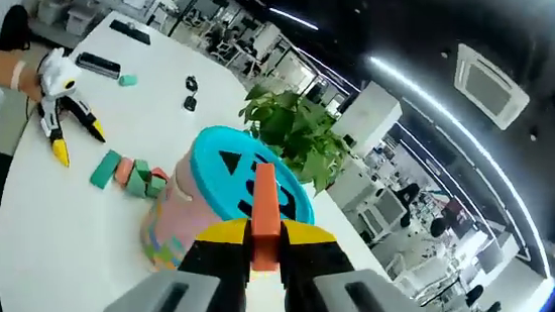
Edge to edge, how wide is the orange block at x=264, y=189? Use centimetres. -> For the orange block at x=264, y=189, the width is 1.5 centimetres.
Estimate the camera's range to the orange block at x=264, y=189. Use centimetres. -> Relative to the camera, the orange block at x=264, y=189 sits at a depth of 13.3 centimetres.
